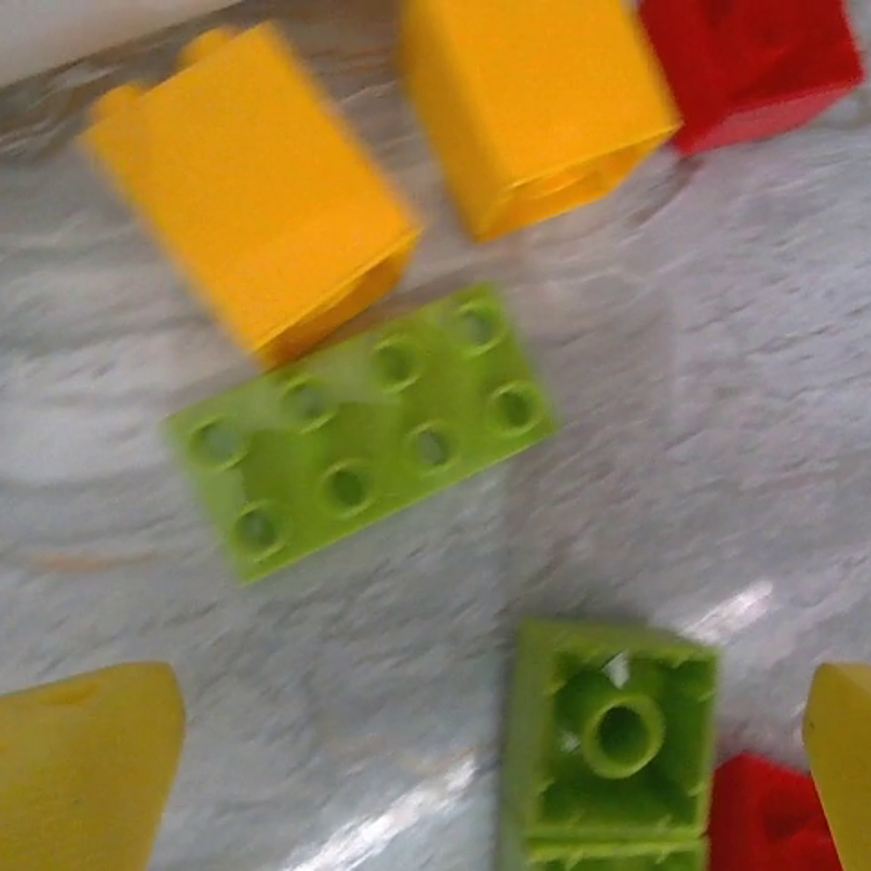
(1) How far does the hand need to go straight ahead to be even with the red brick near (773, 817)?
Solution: 1.7 cm
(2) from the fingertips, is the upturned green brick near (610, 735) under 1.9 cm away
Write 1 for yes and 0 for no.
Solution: 0
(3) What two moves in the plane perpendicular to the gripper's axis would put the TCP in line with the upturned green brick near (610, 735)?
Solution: right: 2.1 cm, then down: 3.1 cm
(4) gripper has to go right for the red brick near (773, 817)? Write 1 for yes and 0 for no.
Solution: 1
